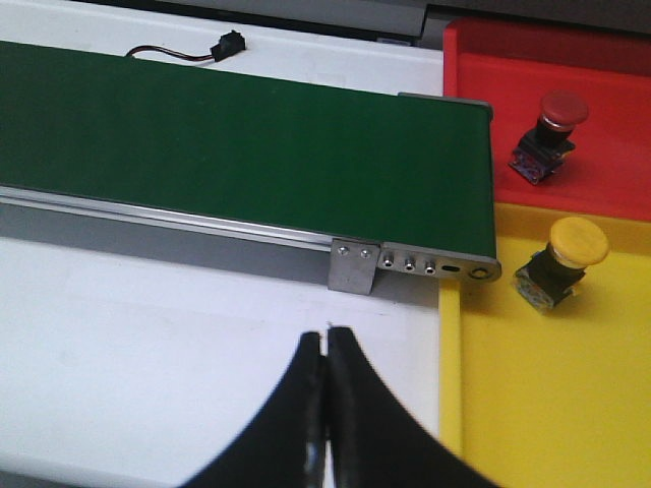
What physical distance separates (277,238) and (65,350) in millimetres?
170

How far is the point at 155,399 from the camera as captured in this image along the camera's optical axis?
0.340 meters

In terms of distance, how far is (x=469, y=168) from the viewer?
37.4 centimetres

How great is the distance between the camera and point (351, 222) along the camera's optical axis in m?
0.342

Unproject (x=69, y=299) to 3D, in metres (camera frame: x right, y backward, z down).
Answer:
(-0.189, -0.379, 0.050)

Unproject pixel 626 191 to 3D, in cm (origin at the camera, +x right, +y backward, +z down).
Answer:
(27.3, -45.4, -3.7)

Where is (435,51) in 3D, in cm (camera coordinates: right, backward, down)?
(12.9, -57.1, -20.5)

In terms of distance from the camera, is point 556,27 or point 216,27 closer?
point 556,27

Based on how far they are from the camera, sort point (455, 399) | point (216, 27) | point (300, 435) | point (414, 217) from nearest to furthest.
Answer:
1. point (300, 435)
2. point (455, 399)
3. point (414, 217)
4. point (216, 27)

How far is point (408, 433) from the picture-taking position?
2.84 inches

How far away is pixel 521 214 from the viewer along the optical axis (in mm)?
408

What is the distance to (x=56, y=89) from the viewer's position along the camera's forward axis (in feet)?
1.323

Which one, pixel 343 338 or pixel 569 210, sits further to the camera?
pixel 569 210

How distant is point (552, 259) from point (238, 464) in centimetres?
32.3

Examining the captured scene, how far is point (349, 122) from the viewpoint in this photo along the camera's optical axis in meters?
0.396

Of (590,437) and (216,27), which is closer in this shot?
(590,437)

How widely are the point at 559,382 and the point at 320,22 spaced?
0.448 m

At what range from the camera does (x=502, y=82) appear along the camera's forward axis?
538 mm

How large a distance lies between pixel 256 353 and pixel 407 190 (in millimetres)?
159

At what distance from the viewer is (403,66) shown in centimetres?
55.1

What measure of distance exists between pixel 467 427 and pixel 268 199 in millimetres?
203

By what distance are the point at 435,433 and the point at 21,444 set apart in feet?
0.873

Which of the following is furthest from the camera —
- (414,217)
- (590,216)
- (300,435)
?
(590,216)
